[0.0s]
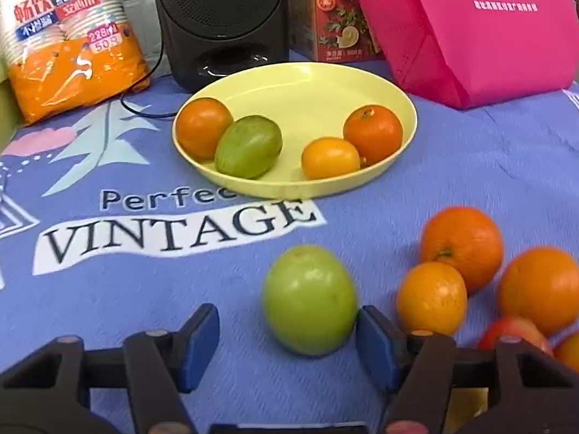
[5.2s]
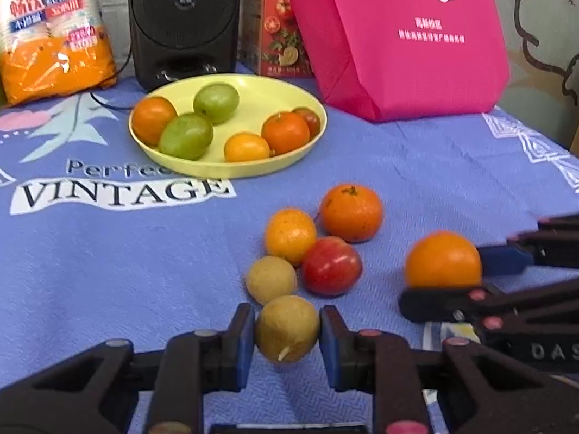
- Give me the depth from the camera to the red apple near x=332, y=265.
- 20.6 cm
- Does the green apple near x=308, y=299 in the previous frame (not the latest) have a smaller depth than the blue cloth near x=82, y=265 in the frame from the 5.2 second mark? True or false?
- true
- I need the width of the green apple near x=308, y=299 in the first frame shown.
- 3.6 cm
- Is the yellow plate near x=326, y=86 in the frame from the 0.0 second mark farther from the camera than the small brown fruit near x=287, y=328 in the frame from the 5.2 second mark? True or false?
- true
